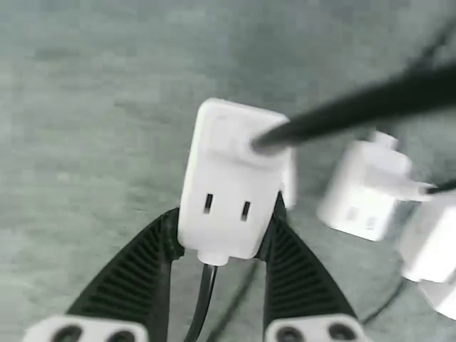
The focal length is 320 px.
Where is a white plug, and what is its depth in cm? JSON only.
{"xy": [369, 182], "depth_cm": 16.5}
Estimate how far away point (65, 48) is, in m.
0.170
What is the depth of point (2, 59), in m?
0.172
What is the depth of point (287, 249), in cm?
10.5
